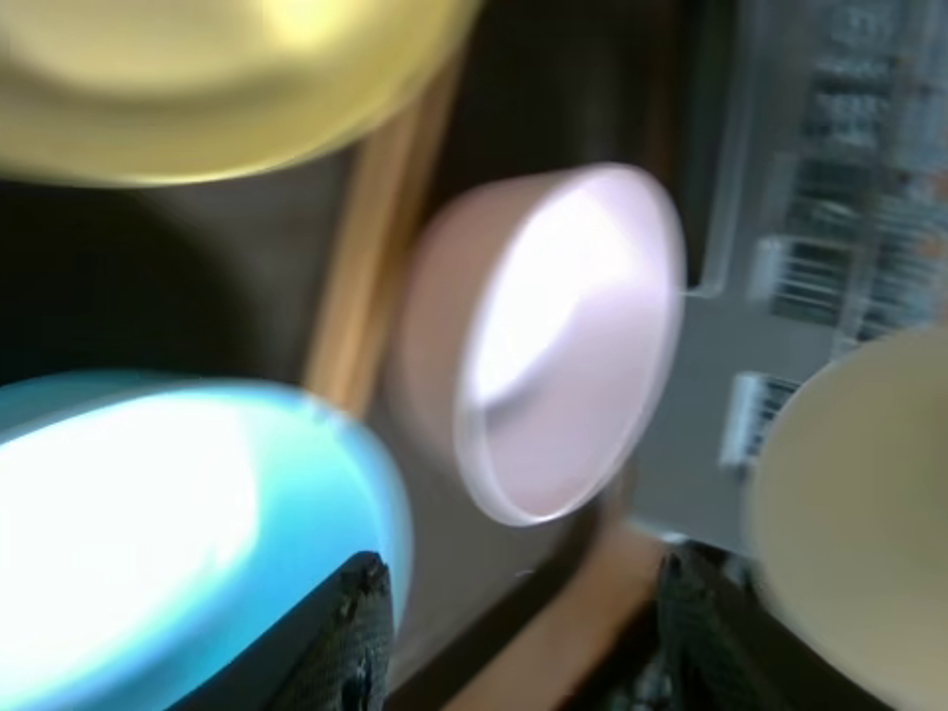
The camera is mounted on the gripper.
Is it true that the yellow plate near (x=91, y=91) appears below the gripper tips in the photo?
no
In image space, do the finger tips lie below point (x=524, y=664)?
no
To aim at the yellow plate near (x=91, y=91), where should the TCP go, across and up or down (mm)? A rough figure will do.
82 mm left; 64 mm up
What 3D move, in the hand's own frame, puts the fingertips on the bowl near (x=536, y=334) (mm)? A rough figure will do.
7 mm right; 35 mm down; 169 mm forward
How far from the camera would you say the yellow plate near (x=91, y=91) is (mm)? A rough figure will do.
122 mm
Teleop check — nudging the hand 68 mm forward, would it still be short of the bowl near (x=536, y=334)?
yes
